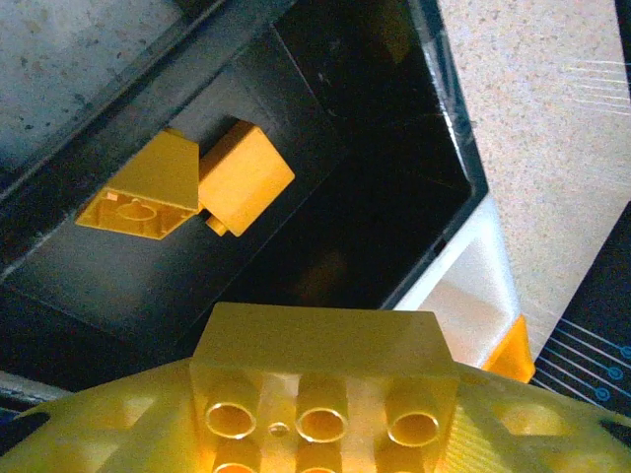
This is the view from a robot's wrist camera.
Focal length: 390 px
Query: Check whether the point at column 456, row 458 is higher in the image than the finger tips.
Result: no
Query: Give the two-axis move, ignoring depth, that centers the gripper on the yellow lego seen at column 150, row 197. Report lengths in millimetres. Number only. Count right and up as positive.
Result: -52, 31
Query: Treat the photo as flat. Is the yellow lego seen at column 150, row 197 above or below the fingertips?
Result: above
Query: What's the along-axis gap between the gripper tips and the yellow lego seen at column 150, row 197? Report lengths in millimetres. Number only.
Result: 40
